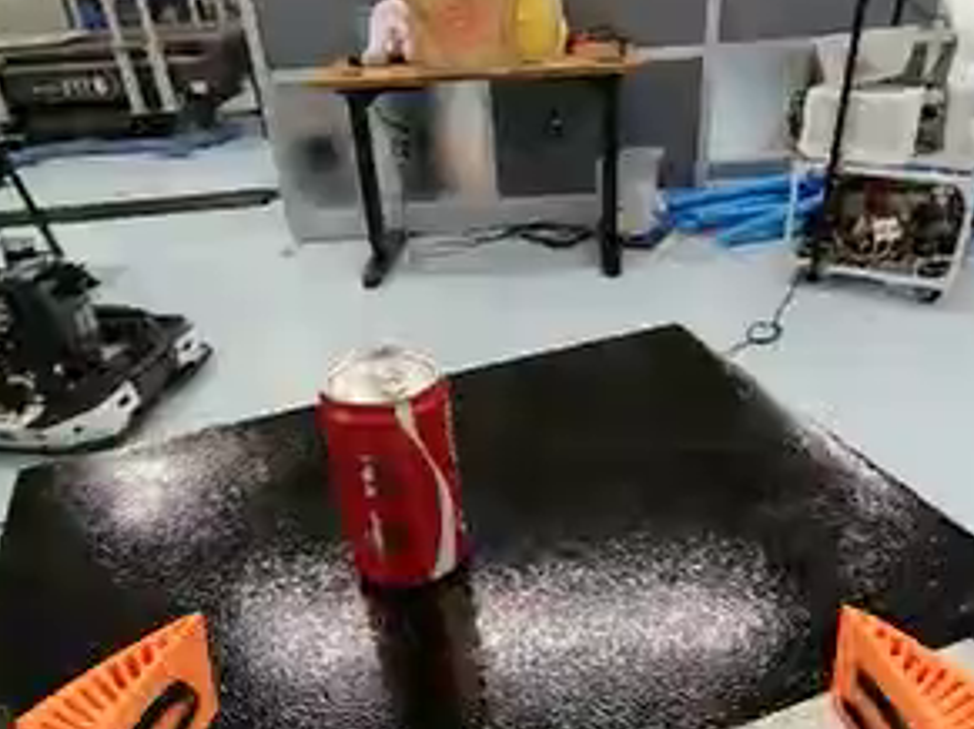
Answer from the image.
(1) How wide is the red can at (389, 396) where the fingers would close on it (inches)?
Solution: 2.1 in
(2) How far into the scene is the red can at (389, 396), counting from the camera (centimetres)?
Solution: 33.4 cm
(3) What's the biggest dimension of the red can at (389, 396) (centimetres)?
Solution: 11.1 cm
